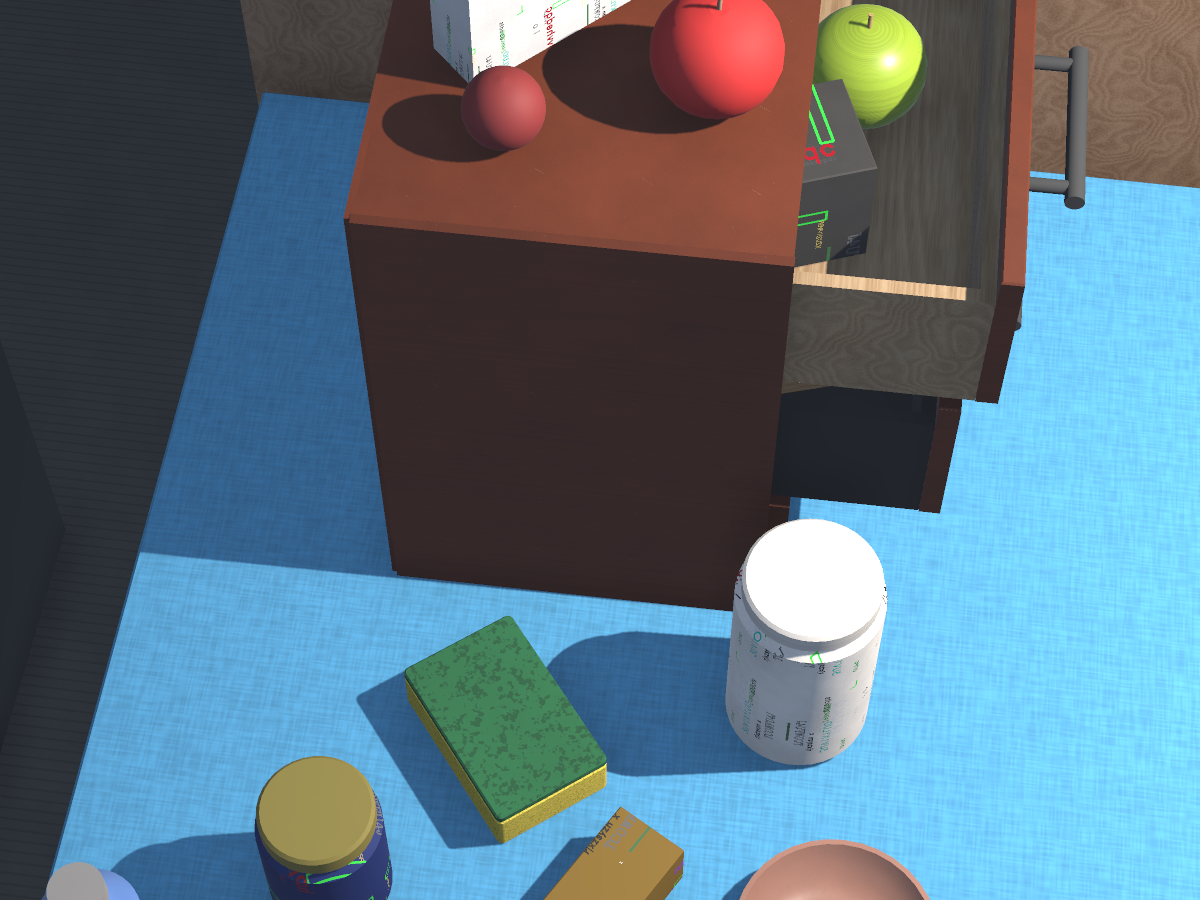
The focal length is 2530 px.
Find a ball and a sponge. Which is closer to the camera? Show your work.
Ball: at (503, 108), depth ≈ 125.1 cm
Sponge: at (505, 728), depth ≈ 145.5 cm
Compare the depths: 125.1 < 145.5
Closer: ball
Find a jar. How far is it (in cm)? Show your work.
Pixel: (804, 641)
Opposite edges: (731, 635), (878, 648)
Size in the image = √((878 - 731)² + (648 - 635)²) = 148 px
Actual size ≈ 8.1 cm
Distance from the camera = focal length × actual size / size in the image = 2530 × 8.1 / 148 = 138.5 cm
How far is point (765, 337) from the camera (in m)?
1.297
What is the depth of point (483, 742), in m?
1.450
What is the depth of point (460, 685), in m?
1.470
